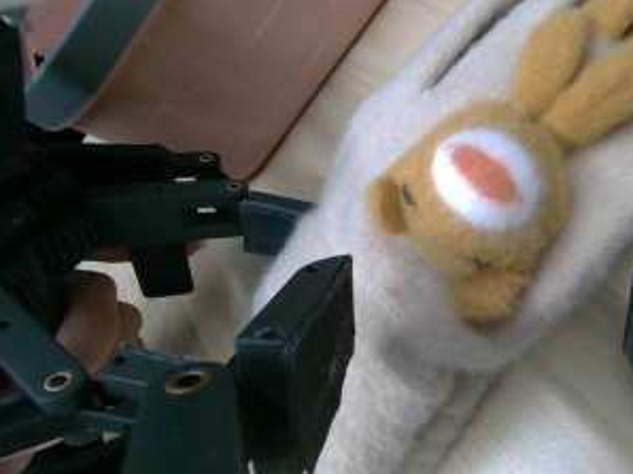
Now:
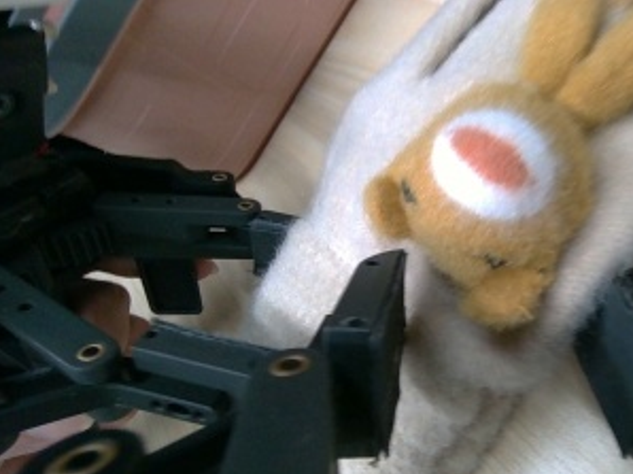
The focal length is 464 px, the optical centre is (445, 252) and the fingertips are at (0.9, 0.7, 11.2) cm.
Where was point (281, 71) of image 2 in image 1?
[299, 72]
